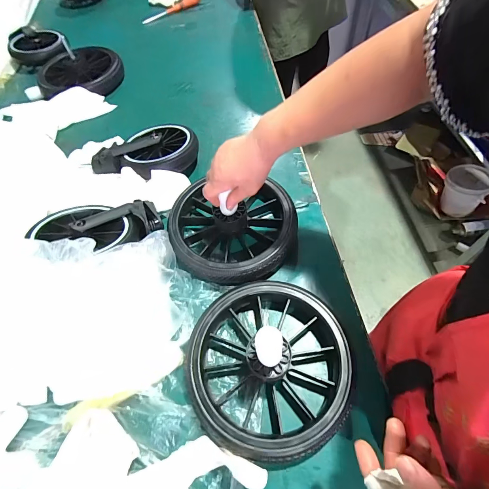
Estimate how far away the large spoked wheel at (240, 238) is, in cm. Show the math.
Endpoints: (166, 228), (298, 228)
Real size ≈ 23.2 cm
Apparent size = 298 - 166 = 132 px
Focal length ≈ 310 px
Distance from the camera = focal length × real size / apparent size = 310 × 23.2 / 132 = 54.5 cm
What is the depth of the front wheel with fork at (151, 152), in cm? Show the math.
Endpoints: (91, 159), (198, 149)
Real size ≈ 23.1 cm
Apparent size = √((198 - 91)² + (159 - 149)²) = 107 px
Distance from the camera = focal length × real size / apparent size = 310 × 23.1 / 107 = 66.9 cm
